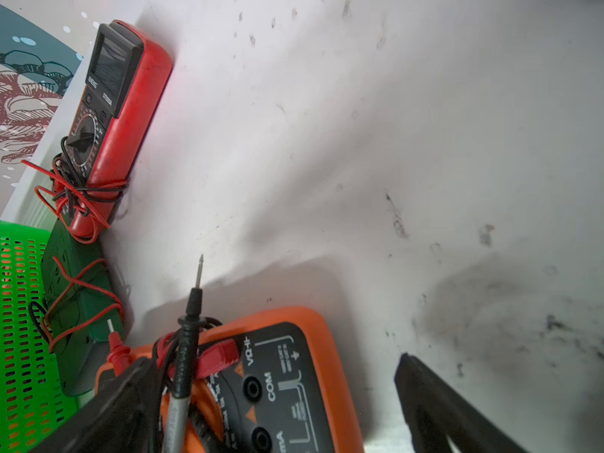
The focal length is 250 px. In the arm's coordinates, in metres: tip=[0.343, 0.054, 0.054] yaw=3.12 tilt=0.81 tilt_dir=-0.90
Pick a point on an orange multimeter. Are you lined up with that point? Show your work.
Orange multimeter: pixel (277, 403)
Spot straight below the gripper: (299, 353)
Error right in the image ≈ -0.011 m
Error up in the image ≈ -0.020 m
Image right, in the arm's axes = (cos(yaw), sin(yaw)) = (cos(3.12), sin(3.12)) = (-1.000, 0.022)
Image up, in the arm's axes = (-sin(yaw), cos(yaw)) = (-0.022, -1.000)
Move = error right * image right + error up * image up = -0.011 * (-1.000, 0.022) + (-0.020) * (-0.022, -1.000) = (0.011, 0.020) m
Goal = tip + move = (0.343, 0.054) + (0.011, 0.020) = (0.354, 0.074) m
Distance to move = sqrt(0.011^2 + 0.020^2) = 0.023 m
Lined up (within 0.02 m)? 0.023 >= 0.02, so no
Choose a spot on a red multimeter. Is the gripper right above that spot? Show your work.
Red multimeter: pixel (131, 65)
Spot straight below the gripper: (299, 353)
Error right in the image ≈ -0.150 m
Error up in the image ≈ 0.184 m
Image right, in the arm's axes = (cos(yaw), sin(yaw)) = (cos(3.12), sin(3.12)) = (-1.000, 0.022)
Image up, in the arm's axes = (-sin(yaw), cos(yaw)) = (-0.022, -1.000)
Move = error right * image right + error up * image up = -0.150 * (-1.000, 0.022) + 0.184 * (-0.022, -1.000) = (0.146, -0.187) m
Goal = tip + move = (0.343, 0.054) + (0.146, -0.187) = (0.489, -0.133) m
Distance to move = sqrt(0.146^2 + (-0.187)^2) = 0.237 m
Lined up (within 0.02 m)? 0.237 >= 0.02, so no
